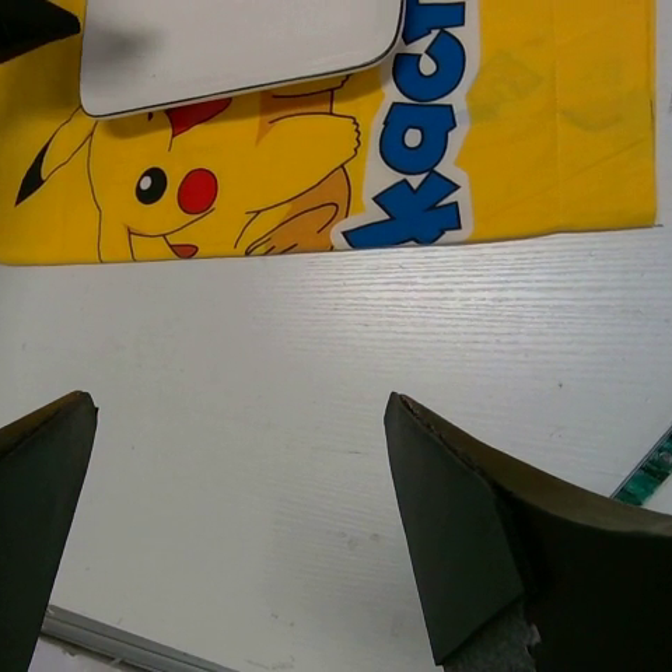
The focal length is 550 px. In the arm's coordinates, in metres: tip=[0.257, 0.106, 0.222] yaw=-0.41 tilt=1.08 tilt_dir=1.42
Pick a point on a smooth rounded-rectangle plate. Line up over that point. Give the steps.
Smooth rounded-rectangle plate: pixel (154, 55)
Where the gripper would land: (397, 415)
Offset right in the image ≈ -0.175 m
Offset up in the image ≈ 0.277 m
Image right, in the arm's axes = (cos(yaw), sin(yaw)) = (cos(-0.41), sin(-0.41)) = (0.917, -0.399)
Image up, in the arm's axes = (-sin(yaw), cos(yaw)) = (0.399, 0.917)
Move = offset right · image right + offset up · image up = -0.175 · (0.917, -0.399) + 0.277 · (0.399, 0.917) = (-0.050, 0.324) m
Target = tip + move = (0.257, 0.106) + (-0.050, 0.324) = (0.207, 0.430) m
Distance to move = √((-0.050)² + 0.324²) = 0.328 m
Already lined up (within 0.02 m)? 0.328 ≥ 0.02, so no
